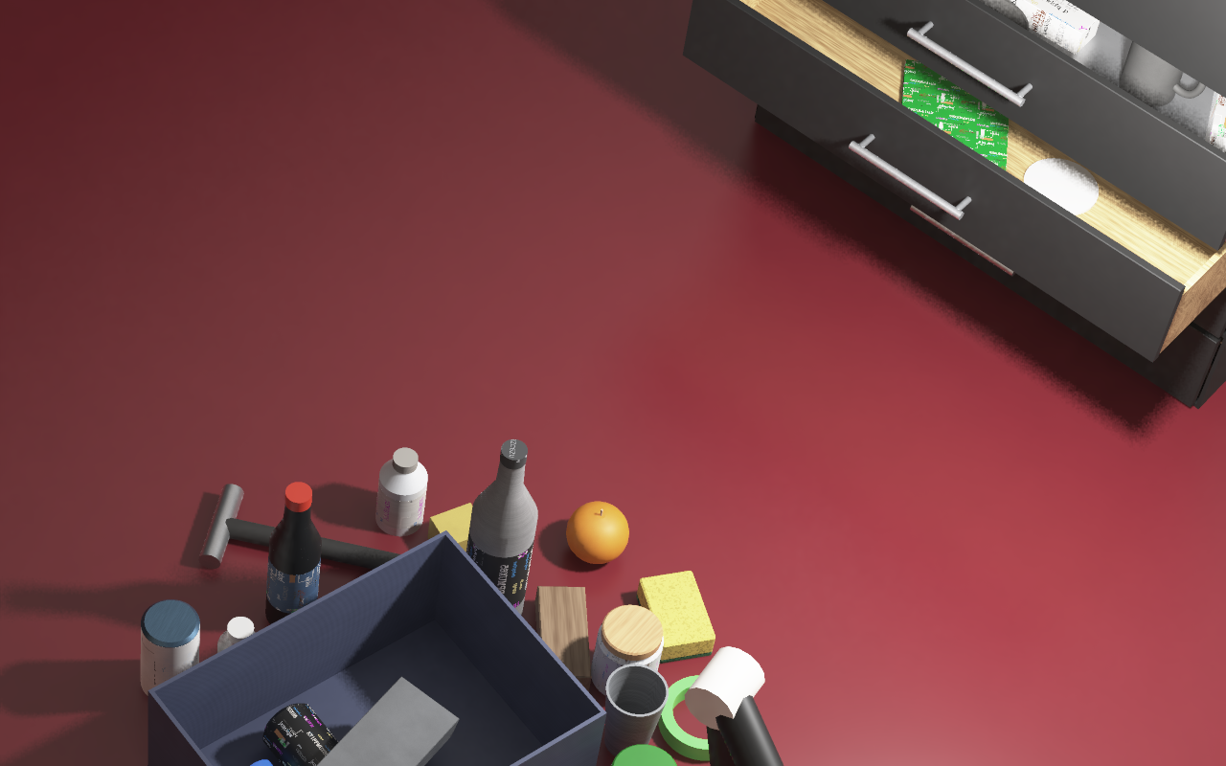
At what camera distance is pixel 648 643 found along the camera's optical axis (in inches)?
138.83

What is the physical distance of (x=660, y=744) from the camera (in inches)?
140.04

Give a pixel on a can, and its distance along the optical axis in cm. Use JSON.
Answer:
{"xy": [168, 642], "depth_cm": 342.1}

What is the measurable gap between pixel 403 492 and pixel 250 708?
0.33m

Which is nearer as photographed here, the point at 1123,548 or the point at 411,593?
the point at 411,593

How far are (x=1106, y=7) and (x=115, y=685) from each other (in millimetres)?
1396

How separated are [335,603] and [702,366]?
0.70 m

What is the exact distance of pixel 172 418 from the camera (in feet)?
12.40

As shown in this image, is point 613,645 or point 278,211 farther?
point 278,211

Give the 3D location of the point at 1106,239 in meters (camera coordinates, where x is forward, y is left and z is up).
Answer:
(3.591, -0.578, 0.168)

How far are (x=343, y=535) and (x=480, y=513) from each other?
0.27 m

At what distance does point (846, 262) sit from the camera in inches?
160.81

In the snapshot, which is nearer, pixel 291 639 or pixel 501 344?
pixel 291 639

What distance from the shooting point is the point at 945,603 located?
373.8 centimetres

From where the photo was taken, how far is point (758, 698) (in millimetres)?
3615

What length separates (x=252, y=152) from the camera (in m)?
4.09

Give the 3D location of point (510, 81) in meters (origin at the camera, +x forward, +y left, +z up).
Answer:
(4.230, 0.141, 0.415)

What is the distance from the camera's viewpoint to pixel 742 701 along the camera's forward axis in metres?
3.09
